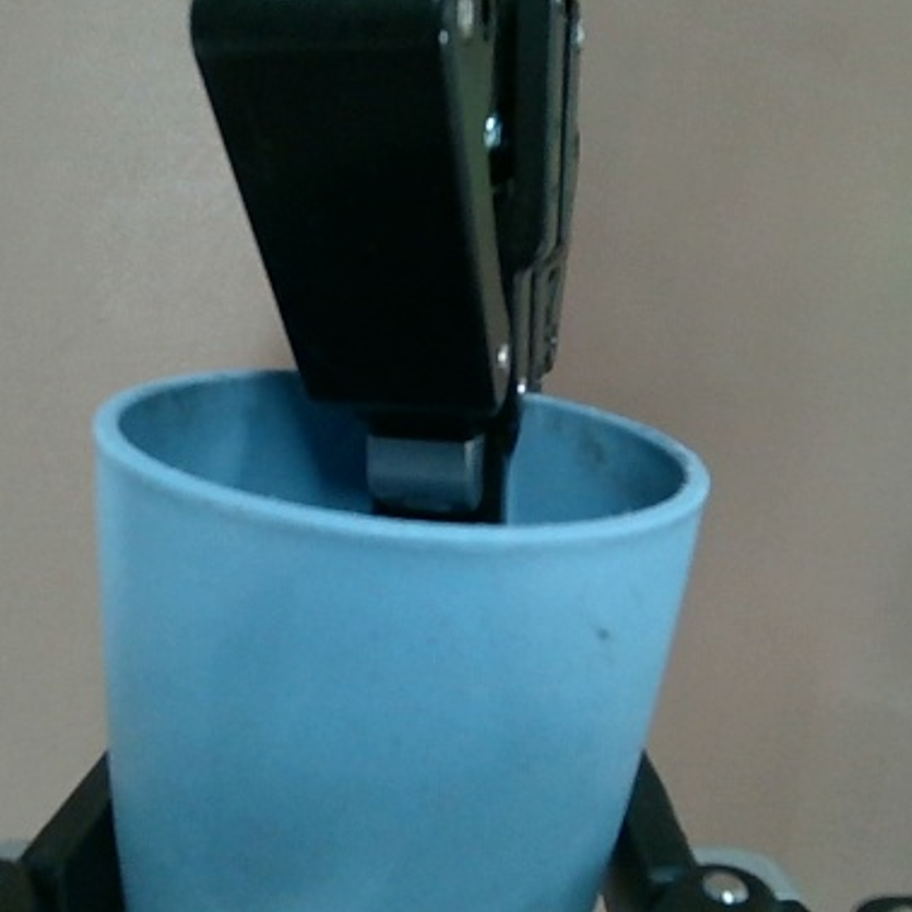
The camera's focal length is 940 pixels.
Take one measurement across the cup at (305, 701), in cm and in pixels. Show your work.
Real span ≈ 6.6 cm
Endpoints: (109, 701), (653, 701)
Apparent span = 653 - 109 = 544 px
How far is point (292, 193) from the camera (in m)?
0.110
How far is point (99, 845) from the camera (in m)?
0.129
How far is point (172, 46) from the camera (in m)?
0.485
